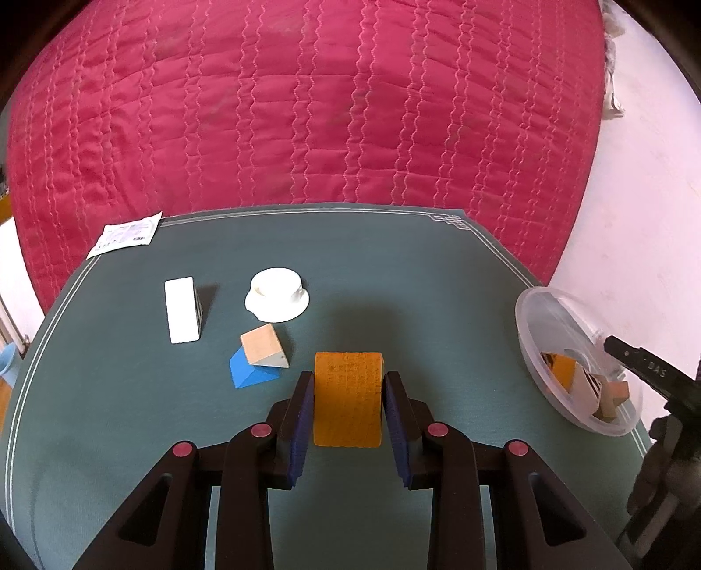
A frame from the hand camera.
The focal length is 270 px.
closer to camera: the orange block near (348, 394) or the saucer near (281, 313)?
The orange block

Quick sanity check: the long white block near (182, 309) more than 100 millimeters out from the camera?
Yep

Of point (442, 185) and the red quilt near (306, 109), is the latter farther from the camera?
Nope

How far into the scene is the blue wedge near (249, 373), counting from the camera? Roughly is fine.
19 centimeters

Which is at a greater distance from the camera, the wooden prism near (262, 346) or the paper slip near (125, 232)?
The paper slip

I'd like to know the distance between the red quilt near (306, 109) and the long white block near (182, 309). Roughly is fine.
39 centimeters

